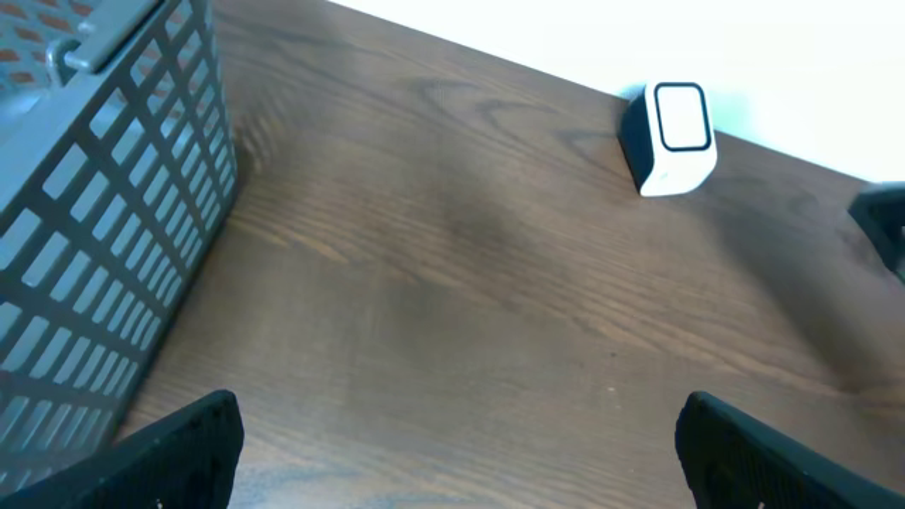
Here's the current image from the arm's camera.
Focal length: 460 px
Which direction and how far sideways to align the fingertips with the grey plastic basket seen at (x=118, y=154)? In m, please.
0.177 metres left
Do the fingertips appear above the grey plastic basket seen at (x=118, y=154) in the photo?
no
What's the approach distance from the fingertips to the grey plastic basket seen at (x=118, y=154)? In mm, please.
approx. 166 millimetres
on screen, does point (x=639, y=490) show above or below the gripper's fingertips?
below
